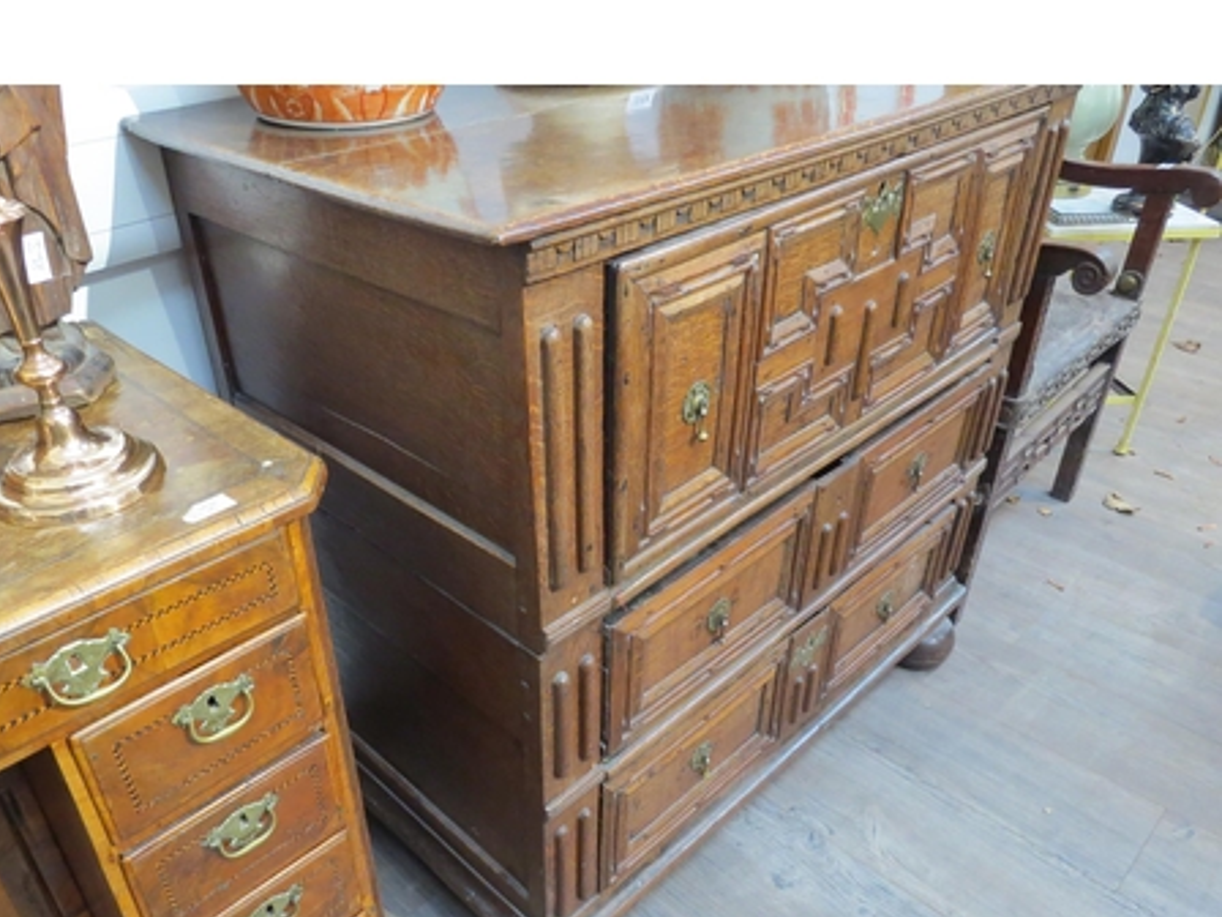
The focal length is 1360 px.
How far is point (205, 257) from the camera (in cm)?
162.8
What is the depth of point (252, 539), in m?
1.214
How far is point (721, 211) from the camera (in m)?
1.372
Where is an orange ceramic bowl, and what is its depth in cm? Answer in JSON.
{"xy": [342, 105], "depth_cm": 143.4}
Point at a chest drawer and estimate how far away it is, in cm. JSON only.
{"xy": [800, 334], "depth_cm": 157.7}
